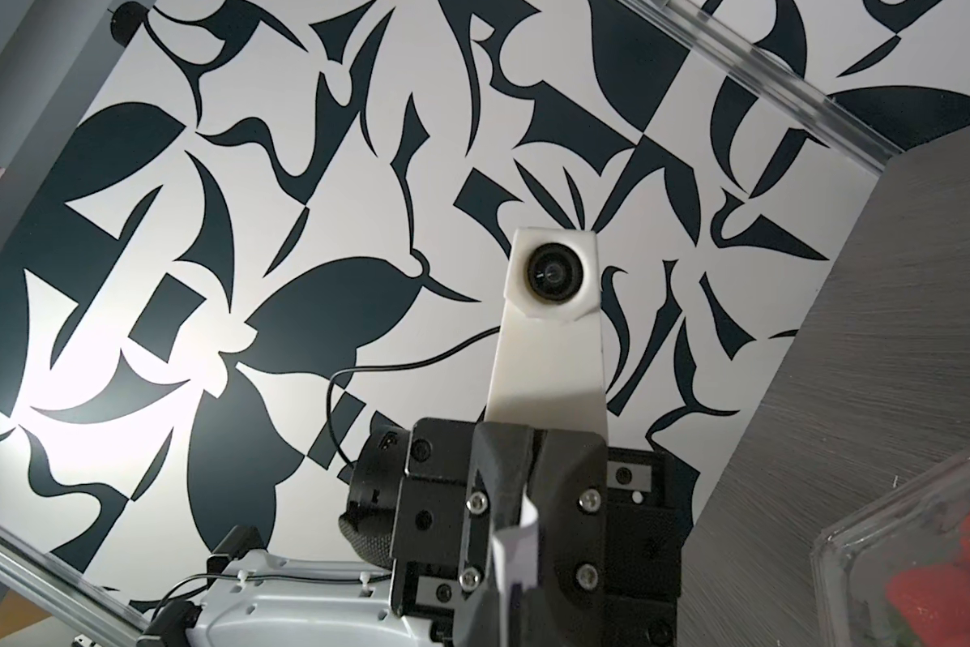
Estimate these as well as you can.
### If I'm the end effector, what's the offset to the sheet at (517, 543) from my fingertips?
left: 0.001 m, up: 0.010 m, forward: 0.006 m

